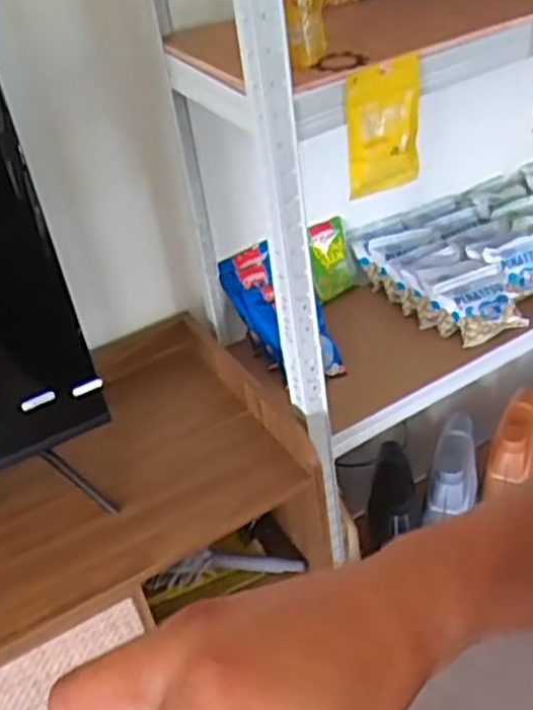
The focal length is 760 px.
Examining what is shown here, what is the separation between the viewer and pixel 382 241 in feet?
4.458

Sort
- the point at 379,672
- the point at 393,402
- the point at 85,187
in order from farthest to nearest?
the point at 393,402, the point at 85,187, the point at 379,672

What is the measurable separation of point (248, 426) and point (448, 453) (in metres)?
0.746

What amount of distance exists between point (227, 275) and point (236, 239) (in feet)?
0.272

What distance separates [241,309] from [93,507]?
0.433 m

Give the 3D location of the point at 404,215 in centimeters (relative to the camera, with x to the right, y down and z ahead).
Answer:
(26.4, -26.6, 145.0)

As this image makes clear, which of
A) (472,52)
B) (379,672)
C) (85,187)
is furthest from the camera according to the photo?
(85,187)

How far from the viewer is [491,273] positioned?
1373 mm

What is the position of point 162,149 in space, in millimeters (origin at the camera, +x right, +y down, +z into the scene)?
(-142, -282, 1060)

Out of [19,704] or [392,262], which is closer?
[19,704]

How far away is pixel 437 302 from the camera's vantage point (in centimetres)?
142.7

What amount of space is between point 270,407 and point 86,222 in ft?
1.238

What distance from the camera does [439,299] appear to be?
4.652 feet

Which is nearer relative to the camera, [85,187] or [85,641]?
[85,641]

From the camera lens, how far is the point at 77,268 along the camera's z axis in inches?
46.02

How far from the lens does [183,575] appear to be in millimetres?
1185

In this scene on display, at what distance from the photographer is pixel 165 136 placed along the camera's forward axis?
3.423ft

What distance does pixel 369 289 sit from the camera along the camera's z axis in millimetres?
1408

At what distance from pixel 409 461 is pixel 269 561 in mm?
609

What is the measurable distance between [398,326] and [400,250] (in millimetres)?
178

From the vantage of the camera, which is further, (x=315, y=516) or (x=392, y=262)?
(x=392, y=262)

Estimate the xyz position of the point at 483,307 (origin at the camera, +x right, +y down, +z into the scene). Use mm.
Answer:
(413, -90, 1436)

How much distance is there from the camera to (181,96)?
99.8 cm
